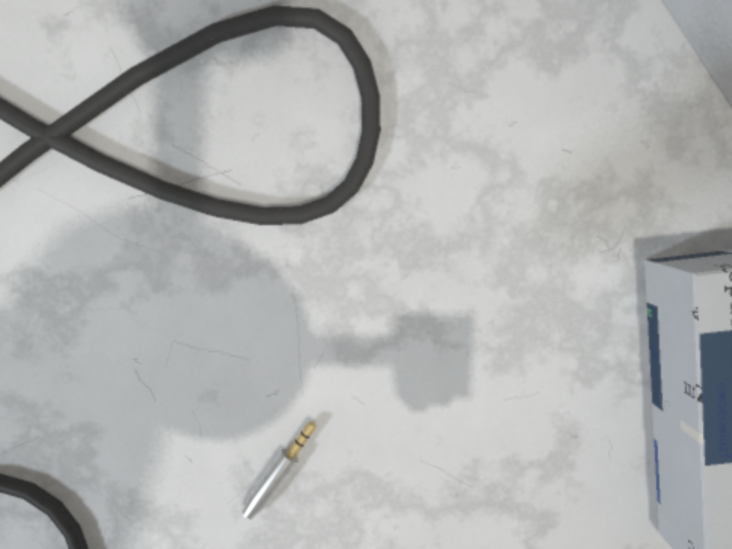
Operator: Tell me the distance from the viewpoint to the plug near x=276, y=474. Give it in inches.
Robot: 8.8 in or so.
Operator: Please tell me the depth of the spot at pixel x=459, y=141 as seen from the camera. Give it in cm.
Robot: 21.6 cm or so.
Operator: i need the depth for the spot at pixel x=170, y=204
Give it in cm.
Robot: Approximately 21.8 cm.
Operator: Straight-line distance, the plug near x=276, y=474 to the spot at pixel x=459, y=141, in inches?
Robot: About 4.9 in apart.
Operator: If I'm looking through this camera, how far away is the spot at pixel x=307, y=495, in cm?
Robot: Close to 23.3 cm.
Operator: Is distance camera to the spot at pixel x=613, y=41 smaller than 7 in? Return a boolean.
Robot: False
